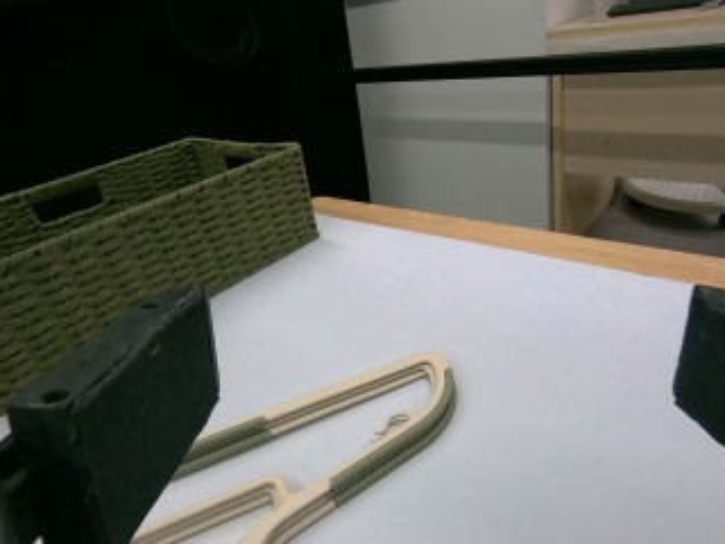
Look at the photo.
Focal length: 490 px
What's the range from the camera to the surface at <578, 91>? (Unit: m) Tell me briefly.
Somewhere near 1.360 metres.
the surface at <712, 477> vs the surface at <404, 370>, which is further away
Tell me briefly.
The surface at <404, 370>, I'd say.
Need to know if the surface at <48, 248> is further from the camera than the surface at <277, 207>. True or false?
false
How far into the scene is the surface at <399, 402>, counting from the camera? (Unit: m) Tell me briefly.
Roughly 0.348 metres from the viewpoint.
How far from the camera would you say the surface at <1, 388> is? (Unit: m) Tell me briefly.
It's roughly 0.417 metres from the lens.
